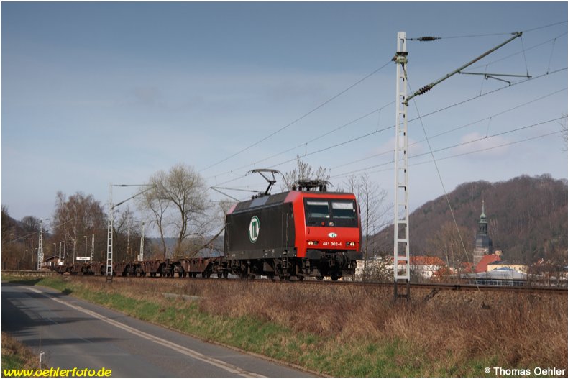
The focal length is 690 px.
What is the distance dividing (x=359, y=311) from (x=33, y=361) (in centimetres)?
781

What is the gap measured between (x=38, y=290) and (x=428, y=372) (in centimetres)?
4939

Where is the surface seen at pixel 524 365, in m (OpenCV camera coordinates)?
(4.12, 3.02, 11.78)

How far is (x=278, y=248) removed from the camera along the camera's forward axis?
30.4 m

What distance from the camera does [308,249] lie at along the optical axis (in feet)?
92.8

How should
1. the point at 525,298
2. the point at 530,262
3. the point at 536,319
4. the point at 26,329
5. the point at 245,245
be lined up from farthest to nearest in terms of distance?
the point at 530,262 > the point at 245,245 > the point at 26,329 > the point at 525,298 > the point at 536,319

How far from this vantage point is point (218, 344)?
2060 cm

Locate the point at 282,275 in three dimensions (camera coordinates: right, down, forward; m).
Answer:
(-0.08, 3.87, 30.84)

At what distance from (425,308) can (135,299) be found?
22.8 m

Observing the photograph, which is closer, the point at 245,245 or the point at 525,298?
the point at 525,298

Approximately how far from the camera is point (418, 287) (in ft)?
65.9

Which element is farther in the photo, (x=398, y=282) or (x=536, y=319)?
(x=398, y=282)

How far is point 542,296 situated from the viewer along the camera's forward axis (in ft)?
48.7

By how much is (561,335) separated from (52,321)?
2194 cm

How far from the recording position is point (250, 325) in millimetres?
21048

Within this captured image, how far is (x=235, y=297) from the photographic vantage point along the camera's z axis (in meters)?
24.5

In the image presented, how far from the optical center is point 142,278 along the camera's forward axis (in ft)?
166

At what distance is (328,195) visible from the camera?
29.5 metres

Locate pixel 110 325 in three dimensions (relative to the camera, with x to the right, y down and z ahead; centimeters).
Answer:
(-676, 529, 2676)

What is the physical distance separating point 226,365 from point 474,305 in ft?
20.3

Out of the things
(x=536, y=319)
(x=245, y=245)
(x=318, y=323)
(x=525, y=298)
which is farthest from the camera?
(x=245, y=245)

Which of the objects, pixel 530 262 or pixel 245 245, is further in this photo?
pixel 530 262

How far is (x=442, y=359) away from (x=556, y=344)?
2.41 m
